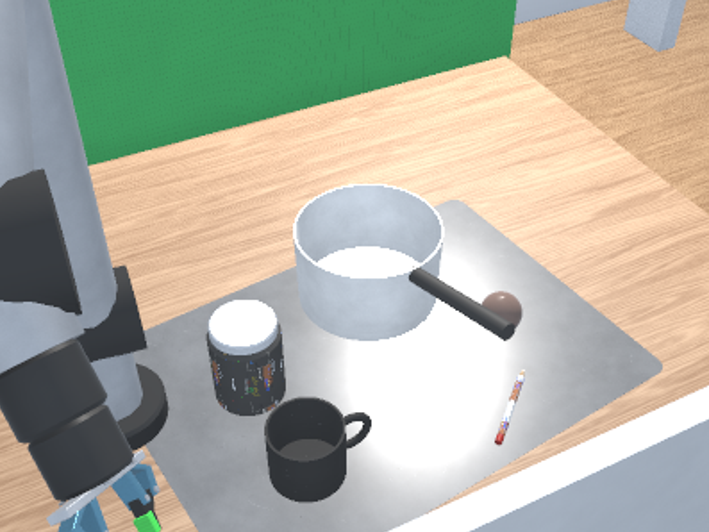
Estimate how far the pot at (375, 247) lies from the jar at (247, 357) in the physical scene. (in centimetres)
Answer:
36.8 centimeters.
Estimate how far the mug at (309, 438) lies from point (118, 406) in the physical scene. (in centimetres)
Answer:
22.6 centimeters.
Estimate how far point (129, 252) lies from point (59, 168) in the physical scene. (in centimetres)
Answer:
56.9 centimeters.
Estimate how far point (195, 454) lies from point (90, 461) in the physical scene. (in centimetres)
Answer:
52.5 centimeters.
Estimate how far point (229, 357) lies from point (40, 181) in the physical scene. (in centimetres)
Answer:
51.0 centimeters.
